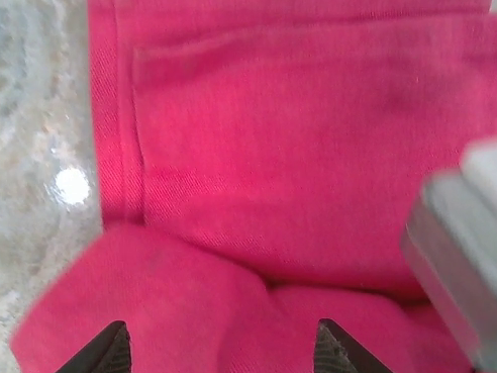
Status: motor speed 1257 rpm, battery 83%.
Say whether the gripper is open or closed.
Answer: It's open.
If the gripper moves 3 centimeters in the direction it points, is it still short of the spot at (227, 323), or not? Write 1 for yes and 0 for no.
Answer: 1
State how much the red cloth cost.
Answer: The photo can't show what the red cloth cost.
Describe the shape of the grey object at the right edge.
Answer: It looks boxy, with straight edges and flat sides.
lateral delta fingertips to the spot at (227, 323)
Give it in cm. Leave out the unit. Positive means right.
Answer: 0.3
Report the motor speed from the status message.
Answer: 1257 rpm
